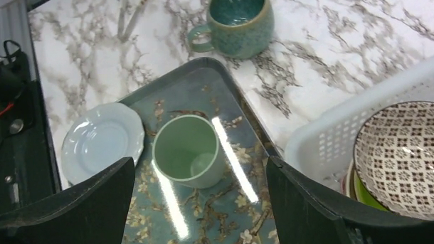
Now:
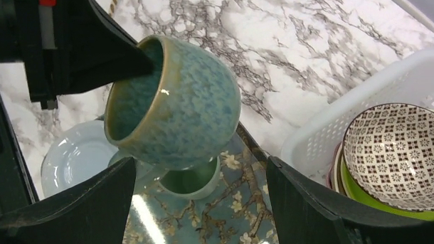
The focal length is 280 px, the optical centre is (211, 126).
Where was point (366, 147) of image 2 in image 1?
[386, 150]
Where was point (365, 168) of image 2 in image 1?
[383, 173]
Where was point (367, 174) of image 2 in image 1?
[384, 181]
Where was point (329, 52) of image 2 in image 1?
[363, 47]
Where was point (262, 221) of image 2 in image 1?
[265, 220]
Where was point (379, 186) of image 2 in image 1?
[397, 196]
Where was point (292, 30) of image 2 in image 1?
[324, 22]
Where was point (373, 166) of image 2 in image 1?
[393, 173]
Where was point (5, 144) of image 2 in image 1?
[37, 119]
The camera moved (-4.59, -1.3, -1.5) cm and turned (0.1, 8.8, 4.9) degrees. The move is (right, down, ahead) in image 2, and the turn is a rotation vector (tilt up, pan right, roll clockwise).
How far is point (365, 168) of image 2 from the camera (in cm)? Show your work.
In image 1: (383, 173)
Lens distortion: small
Without the rotation = (383, 173) rotated by (-0.1, -8.8, -4.9) degrees = (332, 158)
Parallax in x = 332 - 365 = -33 px
Pixels from centre = 332 - 211 = 121 px
Depth = (focal length · move right - pixels from centre · move ahead) / parallax = (280 · (-4.59) - 121 · (-1.5)) / (-33) = (-1285.2 - (-181.5)) / (-33) = -1103.7 / (-33) = 33.4 cm
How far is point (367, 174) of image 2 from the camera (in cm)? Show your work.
In image 1: (384, 181)
Lens distortion: small
Without the rotation = (384, 181) rotated by (-0.1, -8.8, -4.9) degrees = (333, 165)
Parallax in x = 333 - 367 = -34 px
Pixels from centre = 333 - 211 = 122 px
Depth = (focal length · move right - pixels from centre · move ahead) / parallax = (280 · (-4.59) - 122 · (-1.5)) / (-34) = (-1285.2 - (-183)) / (-34) = -1102.2 / (-34) = 32.4 cm
